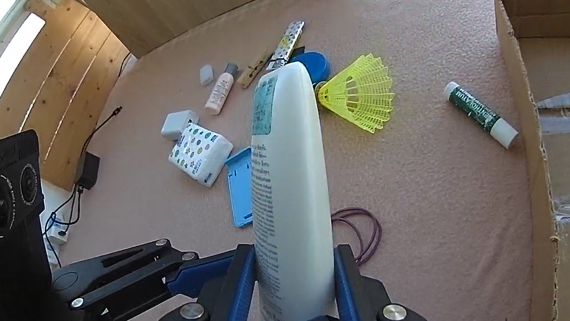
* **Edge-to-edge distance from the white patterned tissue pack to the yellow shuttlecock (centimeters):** 11.2
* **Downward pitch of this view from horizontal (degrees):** 49
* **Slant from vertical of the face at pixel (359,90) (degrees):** 14
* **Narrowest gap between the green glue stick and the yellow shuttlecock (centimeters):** 4.8
